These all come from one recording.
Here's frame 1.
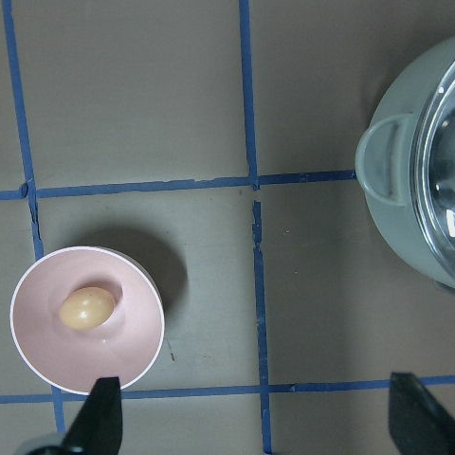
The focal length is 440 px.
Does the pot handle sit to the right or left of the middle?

Right.

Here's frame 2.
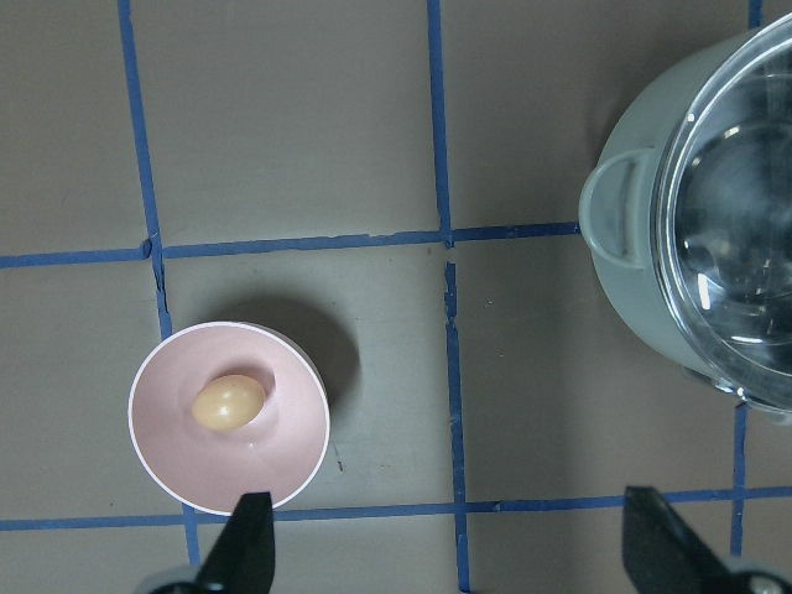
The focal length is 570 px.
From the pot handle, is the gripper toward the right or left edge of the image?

Left.

